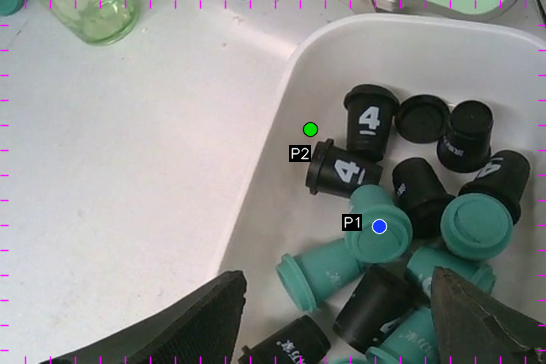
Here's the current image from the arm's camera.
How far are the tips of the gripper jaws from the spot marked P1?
0.099 metres

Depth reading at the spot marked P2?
0.301 metres

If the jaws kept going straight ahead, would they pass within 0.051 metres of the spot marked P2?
no

